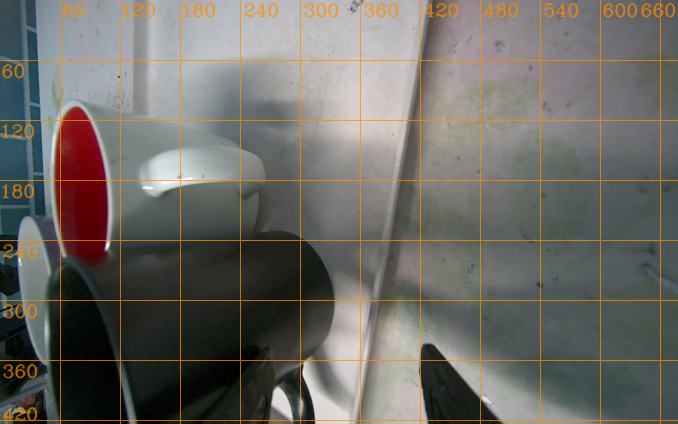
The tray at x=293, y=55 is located 0.158 m from the end effector's fingertips.
